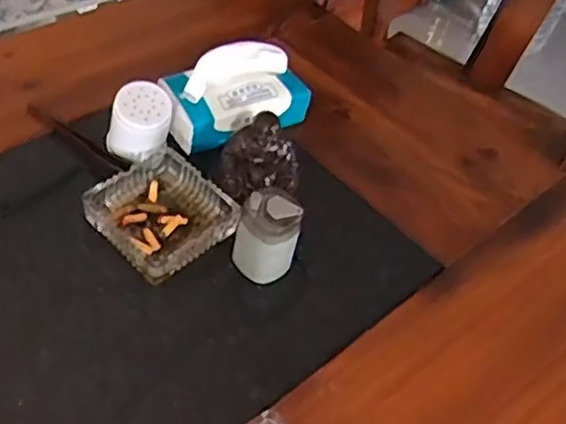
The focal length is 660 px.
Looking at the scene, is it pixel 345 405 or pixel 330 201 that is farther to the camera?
pixel 330 201

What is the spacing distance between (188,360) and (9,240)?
218 millimetres

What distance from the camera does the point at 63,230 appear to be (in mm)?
662

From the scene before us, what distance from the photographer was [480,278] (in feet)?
2.301

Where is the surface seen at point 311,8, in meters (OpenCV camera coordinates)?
(0.044, -0.317, 1.022)

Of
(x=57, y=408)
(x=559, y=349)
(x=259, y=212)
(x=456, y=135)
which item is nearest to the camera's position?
(x=57, y=408)

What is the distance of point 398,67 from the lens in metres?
1.015

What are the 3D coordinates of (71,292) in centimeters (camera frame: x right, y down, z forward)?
(-19.9, 7.6, 60.9)

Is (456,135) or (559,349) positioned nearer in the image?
(559,349)

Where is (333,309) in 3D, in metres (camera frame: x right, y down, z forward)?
(0.049, 0.096, 0.676)

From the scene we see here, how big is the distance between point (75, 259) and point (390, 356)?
0.312 metres

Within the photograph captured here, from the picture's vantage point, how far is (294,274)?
68.2cm

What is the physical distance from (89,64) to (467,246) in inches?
23.80

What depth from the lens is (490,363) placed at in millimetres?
656

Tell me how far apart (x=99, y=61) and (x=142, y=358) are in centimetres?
56.6

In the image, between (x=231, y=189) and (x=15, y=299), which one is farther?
(x=231, y=189)

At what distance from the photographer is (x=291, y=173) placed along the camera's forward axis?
2.292 feet

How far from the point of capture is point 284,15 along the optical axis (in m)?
1.028

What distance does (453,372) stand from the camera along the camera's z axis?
2.106 feet

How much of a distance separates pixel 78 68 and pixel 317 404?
25.22 inches

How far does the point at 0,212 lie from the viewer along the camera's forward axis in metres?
0.667

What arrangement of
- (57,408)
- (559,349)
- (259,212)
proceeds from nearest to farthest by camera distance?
(57,408) → (259,212) → (559,349)

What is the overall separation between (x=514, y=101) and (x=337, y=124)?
0.764 meters
